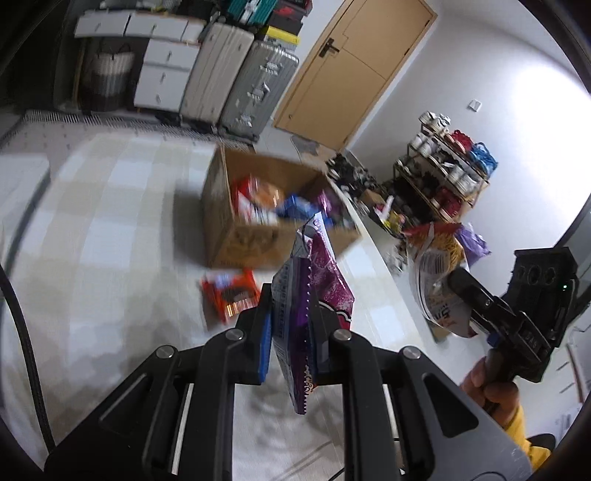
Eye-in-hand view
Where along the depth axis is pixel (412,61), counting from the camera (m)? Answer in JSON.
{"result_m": 2.010}
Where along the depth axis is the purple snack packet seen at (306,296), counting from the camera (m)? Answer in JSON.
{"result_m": 0.098}
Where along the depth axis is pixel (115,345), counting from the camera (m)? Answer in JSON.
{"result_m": 0.185}
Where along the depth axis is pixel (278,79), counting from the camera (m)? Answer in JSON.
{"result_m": 1.509}
